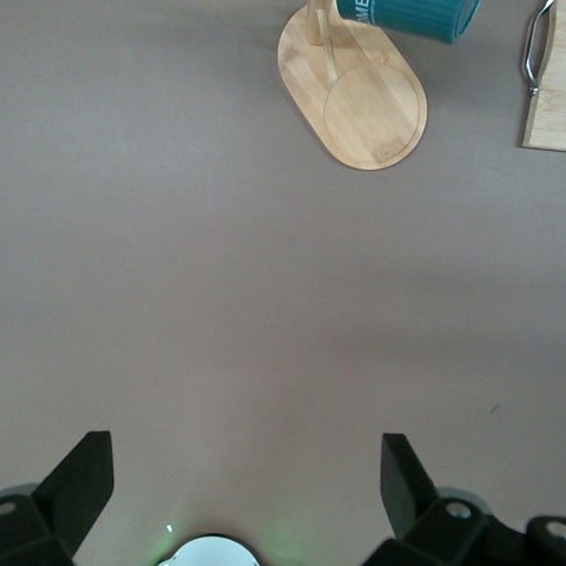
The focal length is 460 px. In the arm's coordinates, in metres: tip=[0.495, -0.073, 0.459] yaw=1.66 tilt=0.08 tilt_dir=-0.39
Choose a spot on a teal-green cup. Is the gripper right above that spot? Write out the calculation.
Teal-green cup: at (440, 20)
Where the gripper would land: (279, 280)
Offset right in the picture ≈ 0.130 m
Offset up in the picture ≈ 0.226 m
Picture right, in the arm's axes = (cos(yaw), sin(yaw)) = (cos(1.66), sin(1.66)) = (-0.089, 0.996)
Picture up, in the arm's axes = (-sin(yaw), cos(yaw)) = (-0.996, -0.089)
Move = offset right × picture right + offset up × picture up = 0.130 × (-0.089, 0.996) + 0.226 × (-0.996, -0.089) = (-0.237, 0.109) m
New position = tip + move = (0.495, -0.073) + (-0.237, 0.109) = (0.258, 0.036) m
Length of the move = √((-0.237)² + 0.109²) = 0.261 m
Lined up (within 0.02 m)? 0.261 ≥ 0.02, so no
